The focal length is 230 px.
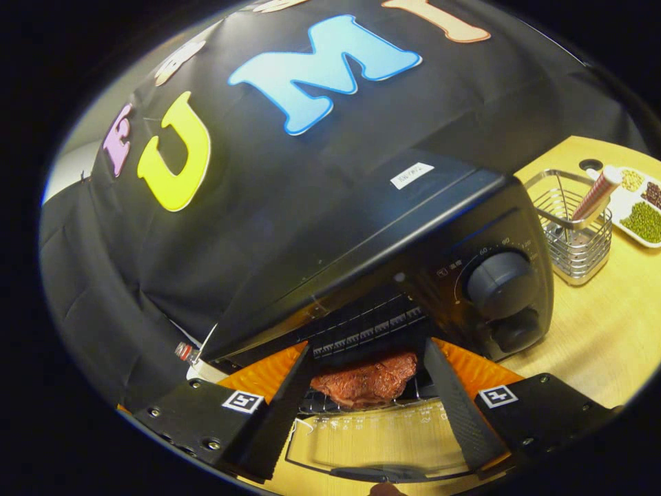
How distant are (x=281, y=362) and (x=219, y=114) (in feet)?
1.744

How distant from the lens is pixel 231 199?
17.90 inches

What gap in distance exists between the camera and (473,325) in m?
0.100

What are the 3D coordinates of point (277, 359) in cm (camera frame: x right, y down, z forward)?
(-3.6, 7.8, 12.0)

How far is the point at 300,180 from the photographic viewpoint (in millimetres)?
411

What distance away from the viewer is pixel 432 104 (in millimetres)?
288

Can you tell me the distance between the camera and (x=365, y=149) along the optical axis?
0.361 m

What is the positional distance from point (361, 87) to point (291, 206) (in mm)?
302

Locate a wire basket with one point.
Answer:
(573, 238)

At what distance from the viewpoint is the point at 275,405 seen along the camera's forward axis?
0.070m

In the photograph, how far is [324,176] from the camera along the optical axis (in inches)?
15.68

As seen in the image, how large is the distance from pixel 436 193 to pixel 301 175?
1.169ft

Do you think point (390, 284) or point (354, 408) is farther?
point (354, 408)

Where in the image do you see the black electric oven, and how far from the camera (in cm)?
(397, 233), 8.8 cm

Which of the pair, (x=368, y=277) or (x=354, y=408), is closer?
(x=368, y=277)

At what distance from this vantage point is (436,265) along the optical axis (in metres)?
0.081

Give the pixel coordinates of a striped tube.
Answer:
(593,196)

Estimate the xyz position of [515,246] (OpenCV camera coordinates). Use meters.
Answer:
(0.080, -0.001, 0.072)

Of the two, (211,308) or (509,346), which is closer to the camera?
(509,346)

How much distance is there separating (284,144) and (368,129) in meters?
0.162
